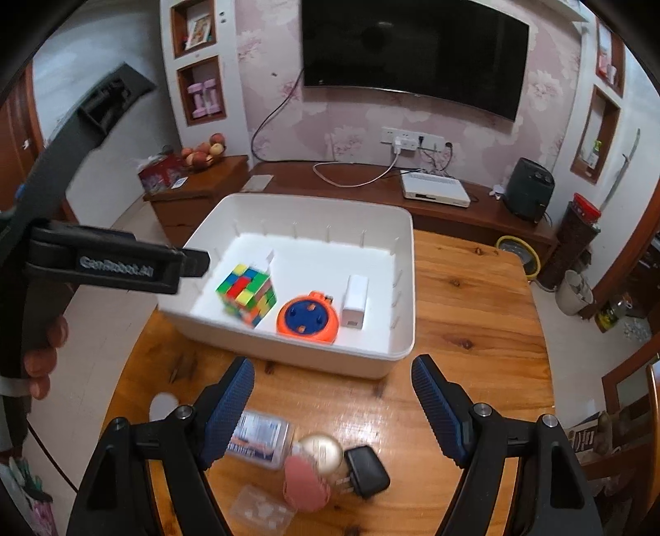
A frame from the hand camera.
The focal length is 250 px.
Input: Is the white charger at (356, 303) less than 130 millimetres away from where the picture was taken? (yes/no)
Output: No.
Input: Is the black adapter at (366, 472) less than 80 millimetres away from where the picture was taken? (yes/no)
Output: No.
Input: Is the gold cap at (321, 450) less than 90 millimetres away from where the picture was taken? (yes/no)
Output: No.
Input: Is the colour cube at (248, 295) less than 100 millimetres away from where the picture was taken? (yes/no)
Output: No.
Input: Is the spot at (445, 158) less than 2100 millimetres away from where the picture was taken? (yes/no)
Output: Yes.
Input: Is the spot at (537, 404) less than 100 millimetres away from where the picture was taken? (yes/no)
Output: No.
